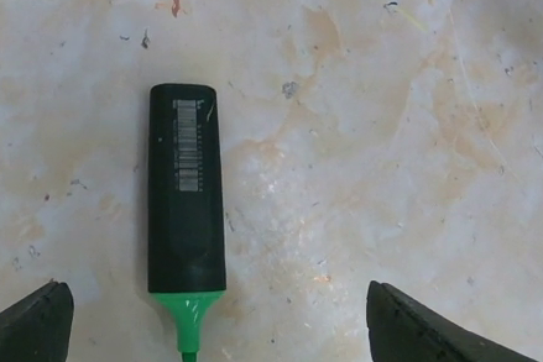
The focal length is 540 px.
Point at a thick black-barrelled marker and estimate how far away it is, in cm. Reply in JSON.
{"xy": [186, 209], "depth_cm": 18.3}
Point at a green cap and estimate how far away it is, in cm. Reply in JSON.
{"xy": [186, 305], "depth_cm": 18.3}
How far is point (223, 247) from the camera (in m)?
0.19
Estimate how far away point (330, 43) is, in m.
0.21
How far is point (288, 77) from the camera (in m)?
0.21
